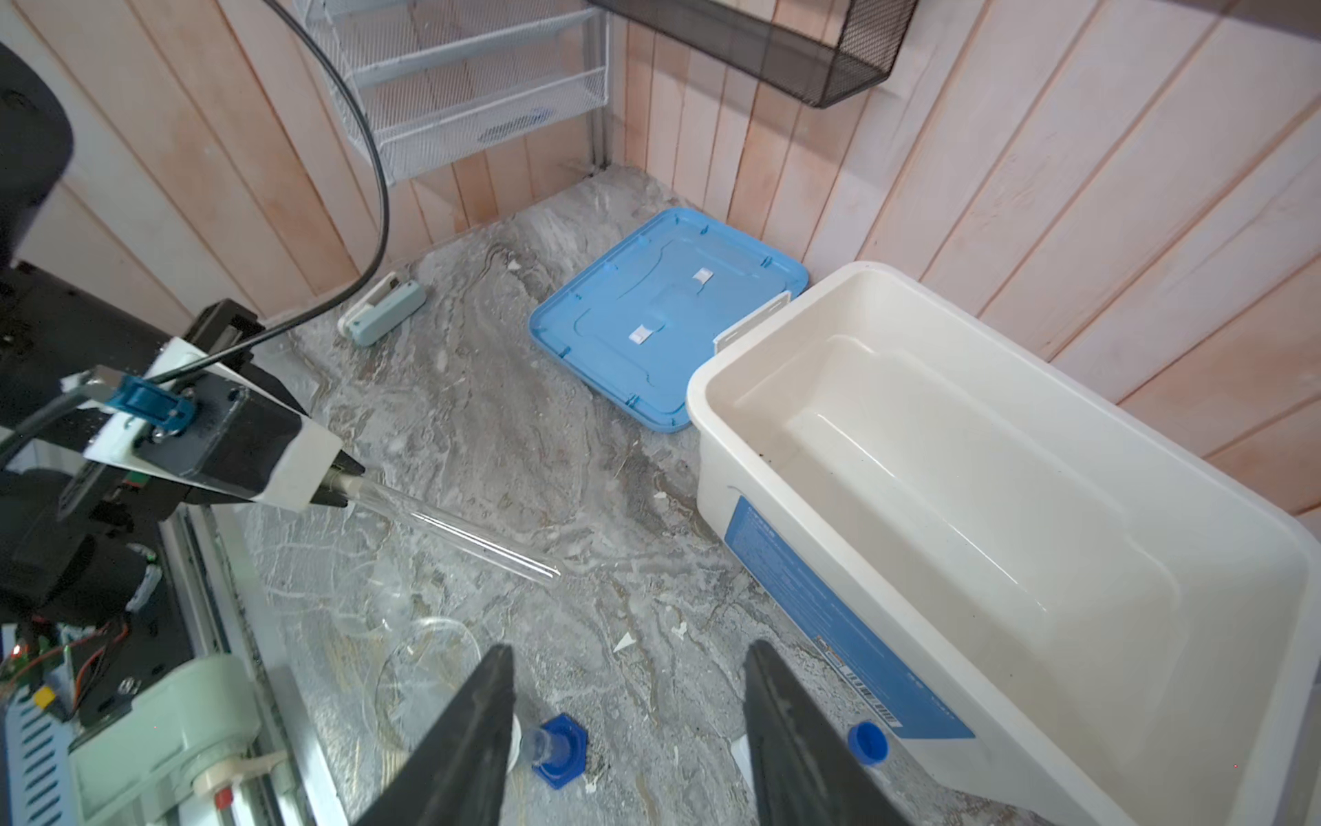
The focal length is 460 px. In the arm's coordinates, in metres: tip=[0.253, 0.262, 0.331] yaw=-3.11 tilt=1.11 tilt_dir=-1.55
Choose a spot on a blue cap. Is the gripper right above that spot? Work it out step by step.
Blue cap: at (869, 744)
Where the gripper would land: (620, 747)
Offset right in the picture ≈ 0.118 m
Offset up in the picture ≈ -0.007 m
Picture right, in the arm's axes = (cos(yaw), sin(yaw)) = (cos(-3.11), sin(-3.11)) = (-1.000, -0.032)
Picture up, in the arm's axes = (-sin(yaw), cos(yaw)) = (0.032, -1.000)
Move = offset right × picture right + offset up × picture up = 0.118 × (-1.000, -0.032) + (-0.007) × (0.032, -1.000) = (-0.118, 0.003) m
New position = tip + move = (0.253, 0.262) + (-0.118, 0.003) = (0.135, 0.265) m
Length of the move = √((-0.118)² + 0.003²) = 0.118 m
Lined up (within 0.02 m)? 0.118 ≥ 0.02, so no
